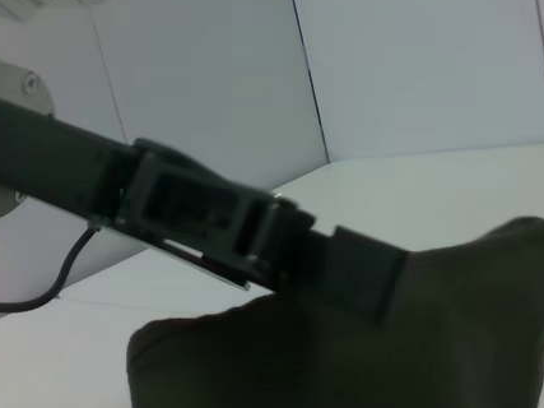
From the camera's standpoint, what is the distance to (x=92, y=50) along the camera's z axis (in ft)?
3.318

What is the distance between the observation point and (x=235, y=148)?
3.916ft

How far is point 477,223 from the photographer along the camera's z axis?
0.817m

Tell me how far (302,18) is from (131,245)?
49.2cm

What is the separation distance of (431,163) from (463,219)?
30.0 centimetres

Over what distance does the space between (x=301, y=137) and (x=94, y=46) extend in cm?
41.2

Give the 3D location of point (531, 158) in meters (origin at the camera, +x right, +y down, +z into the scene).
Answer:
(0.335, -0.059, 1.016)

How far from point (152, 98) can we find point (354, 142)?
0.373m

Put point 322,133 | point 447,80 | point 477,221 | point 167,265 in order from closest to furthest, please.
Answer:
point 477,221, point 167,265, point 447,80, point 322,133

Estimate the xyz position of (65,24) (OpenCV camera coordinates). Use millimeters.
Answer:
(-267, -232, 984)

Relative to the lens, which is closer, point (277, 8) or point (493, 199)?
point (493, 199)

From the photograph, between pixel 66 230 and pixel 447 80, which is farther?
pixel 447 80

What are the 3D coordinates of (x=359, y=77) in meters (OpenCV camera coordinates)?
(0.141, -0.204, 1.238)

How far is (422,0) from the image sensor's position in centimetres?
112.2

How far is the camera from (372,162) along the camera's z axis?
1246 mm

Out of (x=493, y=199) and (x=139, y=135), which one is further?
(x=139, y=135)

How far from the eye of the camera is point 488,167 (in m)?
1.028

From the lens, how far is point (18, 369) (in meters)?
0.723

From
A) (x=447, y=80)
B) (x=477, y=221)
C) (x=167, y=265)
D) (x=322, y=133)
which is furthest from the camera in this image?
(x=322, y=133)

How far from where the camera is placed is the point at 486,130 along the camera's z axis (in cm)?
112.4

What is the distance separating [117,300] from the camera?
86.2 centimetres

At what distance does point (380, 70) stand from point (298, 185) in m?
0.220

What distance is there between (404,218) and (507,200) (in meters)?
0.114
